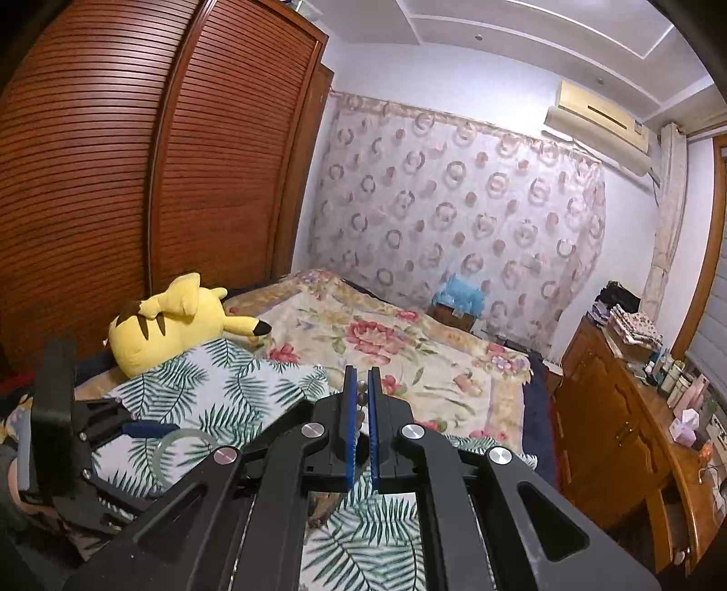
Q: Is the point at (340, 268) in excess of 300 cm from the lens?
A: No
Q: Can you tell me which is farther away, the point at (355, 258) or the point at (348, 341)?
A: The point at (355, 258)
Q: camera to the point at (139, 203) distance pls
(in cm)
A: 68.8 cm
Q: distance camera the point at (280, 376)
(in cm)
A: 49.0 cm
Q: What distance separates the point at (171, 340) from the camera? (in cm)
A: 65.9 cm
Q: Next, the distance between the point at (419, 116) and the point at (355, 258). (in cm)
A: 129.1 cm
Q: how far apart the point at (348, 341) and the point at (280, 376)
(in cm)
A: 69.0 cm
